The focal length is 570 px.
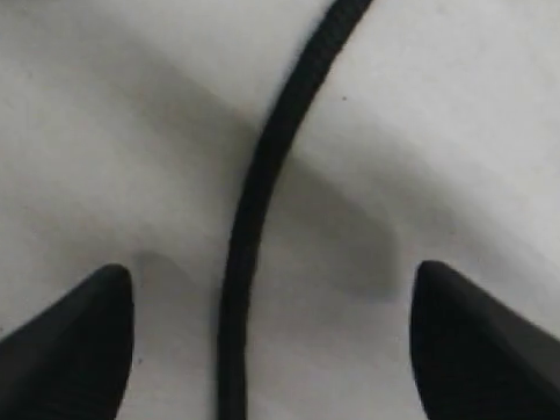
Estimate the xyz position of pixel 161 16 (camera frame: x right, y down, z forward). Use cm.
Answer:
(-2.6, -4.3, 12.4)

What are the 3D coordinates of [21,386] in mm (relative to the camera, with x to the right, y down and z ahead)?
(-31, 21, 69)

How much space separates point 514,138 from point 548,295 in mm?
40

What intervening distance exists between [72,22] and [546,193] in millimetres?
116

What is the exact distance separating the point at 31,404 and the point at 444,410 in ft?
0.216

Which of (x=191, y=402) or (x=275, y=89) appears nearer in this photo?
(x=275, y=89)

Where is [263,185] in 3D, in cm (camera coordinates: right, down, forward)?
(-0.4, -0.6, 13.4)

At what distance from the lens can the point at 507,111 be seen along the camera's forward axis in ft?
0.433

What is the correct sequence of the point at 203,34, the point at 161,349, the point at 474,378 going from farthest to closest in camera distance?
1. the point at 161,349
2. the point at 203,34
3. the point at 474,378

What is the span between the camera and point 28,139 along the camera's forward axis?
0.131 metres

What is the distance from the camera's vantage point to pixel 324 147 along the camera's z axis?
13.3 centimetres

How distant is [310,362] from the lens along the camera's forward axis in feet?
0.488

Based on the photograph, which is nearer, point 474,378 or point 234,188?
point 474,378

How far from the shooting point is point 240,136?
13.2 centimetres

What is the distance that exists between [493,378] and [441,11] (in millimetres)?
80

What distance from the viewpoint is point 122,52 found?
4.96 inches

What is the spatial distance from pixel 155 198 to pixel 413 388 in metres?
0.081

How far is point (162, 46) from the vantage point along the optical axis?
12.6cm

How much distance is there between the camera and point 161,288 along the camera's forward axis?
142 millimetres

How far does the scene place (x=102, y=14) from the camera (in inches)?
4.87

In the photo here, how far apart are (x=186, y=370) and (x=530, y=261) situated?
89 millimetres

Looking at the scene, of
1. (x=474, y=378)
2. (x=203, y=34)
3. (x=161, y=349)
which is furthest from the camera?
(x=161, y=349)

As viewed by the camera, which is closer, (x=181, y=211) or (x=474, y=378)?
(x=474, y=378)
